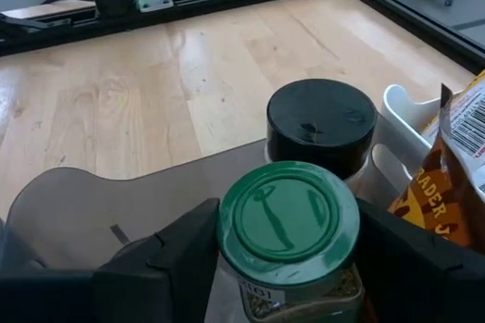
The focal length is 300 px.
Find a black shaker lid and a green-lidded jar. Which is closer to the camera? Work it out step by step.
Black shaker lid: at (319, 119), depth: about 11.8 cm
Green-lidded jar: at (290, 220), depth: about 9.4 cm
Depths: 9.4 < 11.8
Closer: green-lidded jar
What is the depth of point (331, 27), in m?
0.415
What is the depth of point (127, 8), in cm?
43.9
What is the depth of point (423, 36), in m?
0.373
